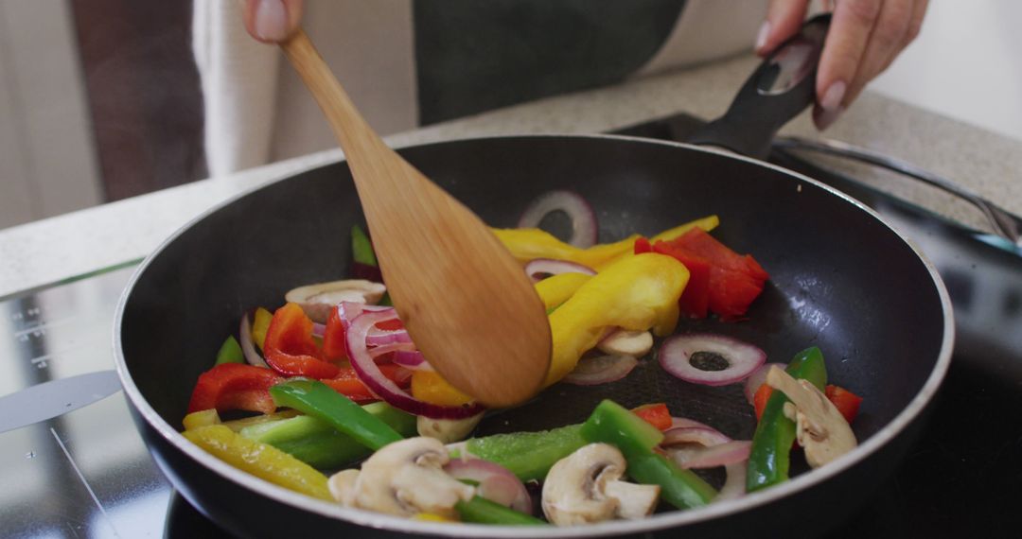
Checking the red onion ring located at (378, 376) against the sliced mushroom located at (404, 481), the one with less depth is the sliced mushroom.
Straight-line distance, the sliced mushroom located at (404, 481) to the red bell pepper slice located at (722, 277): 18.7 cm.
To fit around the red bell pepper slice located at (722, 277), the fingers should spread 2.9 cm.
